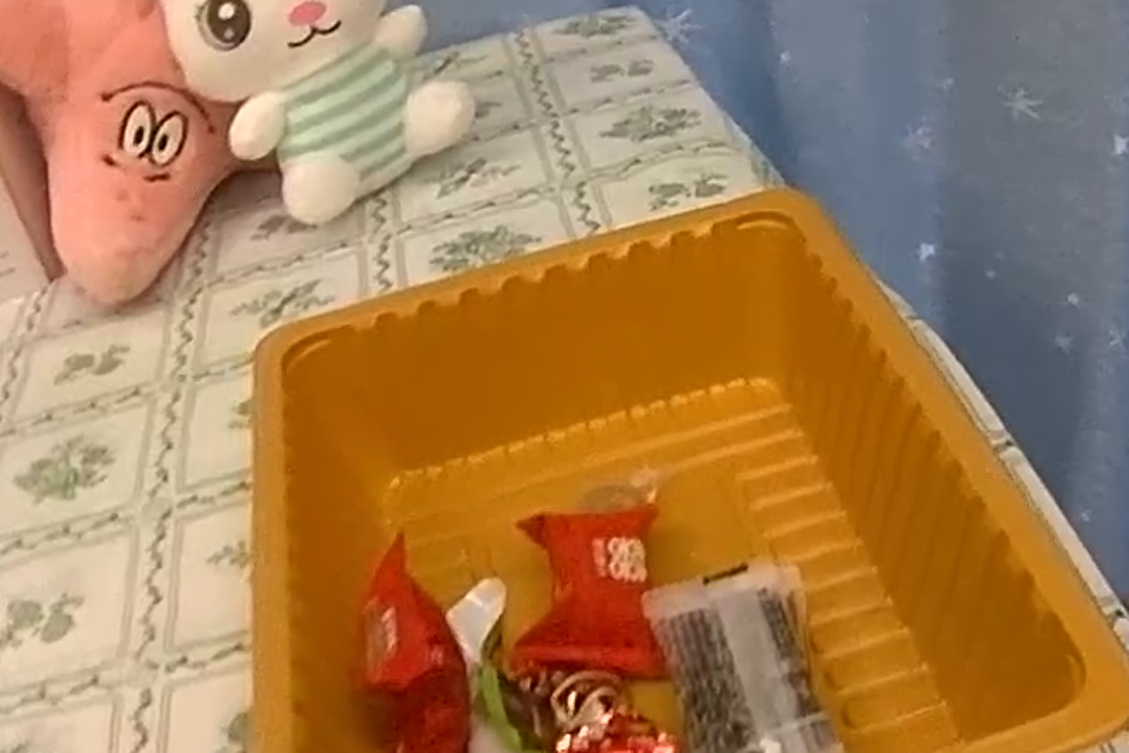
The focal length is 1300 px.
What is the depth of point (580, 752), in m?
0.353
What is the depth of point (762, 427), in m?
0.472
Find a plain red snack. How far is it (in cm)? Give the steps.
Pixel: (601, 567)
Edge pixels: (576, 511), (588, 668)
Apparent span = √((588 − 576)² + (668 − 511)²) = 157 px
Actual span ≈ 5.0 cm
Distance from the camera = focal length × actual span ÷ apparent span = 1300 × 5.0 ÷ 157 = 41.4 cm
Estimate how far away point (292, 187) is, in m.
0.627
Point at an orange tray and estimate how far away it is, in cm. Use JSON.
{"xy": [715, 349], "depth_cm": 48.4}
